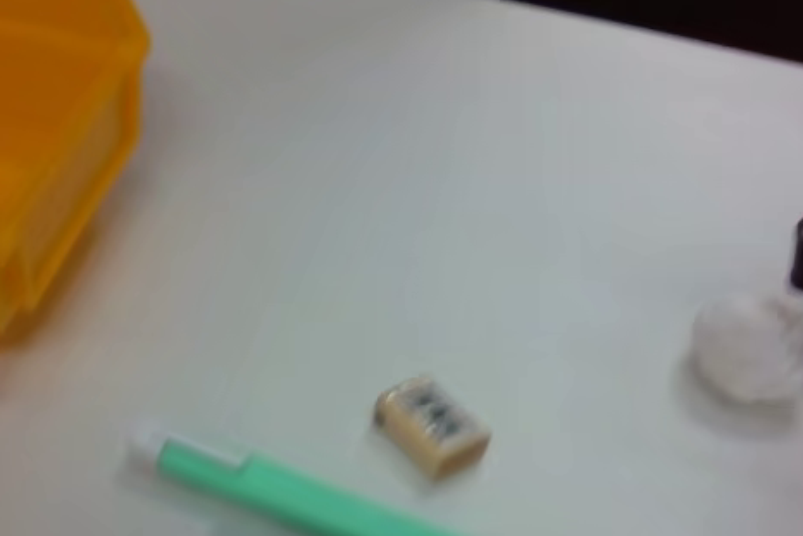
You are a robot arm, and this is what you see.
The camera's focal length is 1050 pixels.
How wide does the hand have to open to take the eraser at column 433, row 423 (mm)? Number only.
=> 23
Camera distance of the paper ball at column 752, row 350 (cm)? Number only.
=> 36.0
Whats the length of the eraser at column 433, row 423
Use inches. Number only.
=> 1.4
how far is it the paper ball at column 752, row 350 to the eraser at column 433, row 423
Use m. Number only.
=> 0.119
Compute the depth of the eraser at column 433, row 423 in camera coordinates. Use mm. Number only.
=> 330
